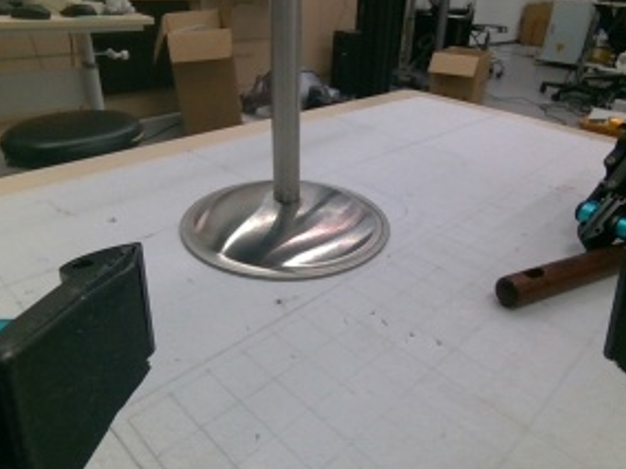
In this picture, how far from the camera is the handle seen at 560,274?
Looks like 11.3 in.
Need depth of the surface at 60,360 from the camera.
About 2.5 in from the camera.
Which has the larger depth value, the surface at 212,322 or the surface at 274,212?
The surface at 274,212 is further away.
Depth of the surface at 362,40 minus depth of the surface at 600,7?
That's about -25.0 in.
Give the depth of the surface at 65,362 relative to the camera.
The surface at 65,362 sits about 2.6 in away.
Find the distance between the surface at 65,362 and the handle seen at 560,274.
Roughly 11.4 in in a straight line.
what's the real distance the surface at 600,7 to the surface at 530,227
About 153.8 in.
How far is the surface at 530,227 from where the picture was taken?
14.7 in.
